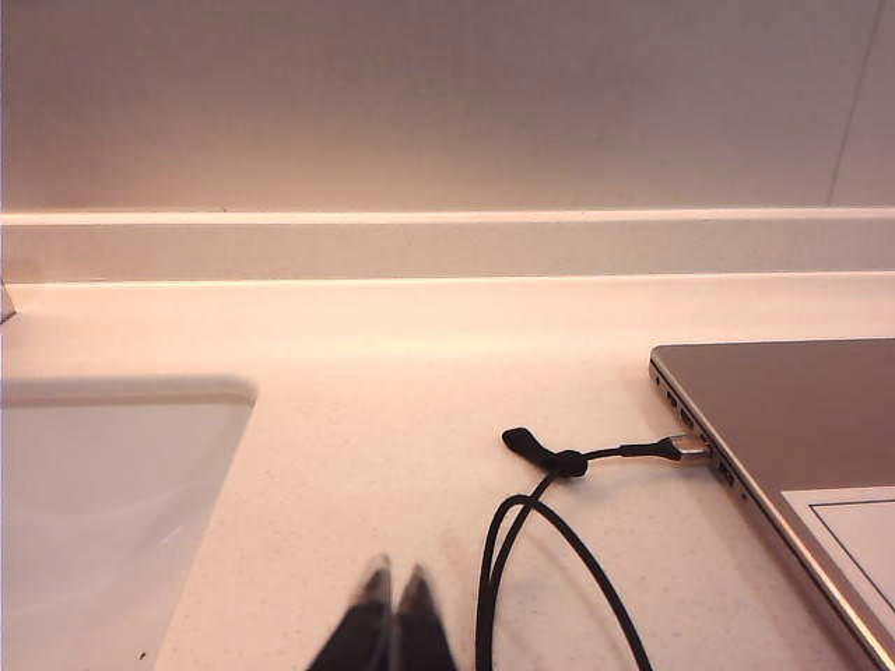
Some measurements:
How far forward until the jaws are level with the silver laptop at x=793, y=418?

7.3 in.

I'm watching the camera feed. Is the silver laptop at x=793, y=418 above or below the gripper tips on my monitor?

Above.

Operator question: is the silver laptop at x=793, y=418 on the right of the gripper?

Yes.

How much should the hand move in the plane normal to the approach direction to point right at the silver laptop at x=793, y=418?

Right: 6.6 in and down: 4.1 in.

